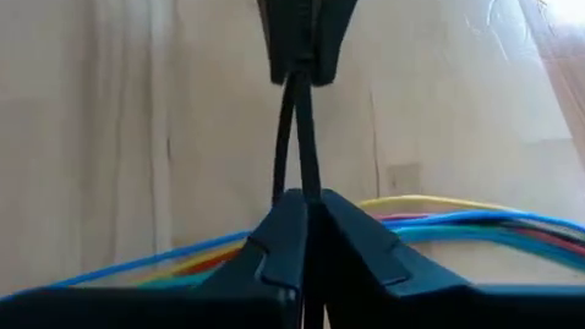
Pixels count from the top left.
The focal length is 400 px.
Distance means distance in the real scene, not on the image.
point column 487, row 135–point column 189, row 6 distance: 6 inches
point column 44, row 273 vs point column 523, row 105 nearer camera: point column 44, row 273
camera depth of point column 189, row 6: 7 inches
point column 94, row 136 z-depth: 6 inches
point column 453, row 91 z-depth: 7 inches
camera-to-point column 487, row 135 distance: 7 inches
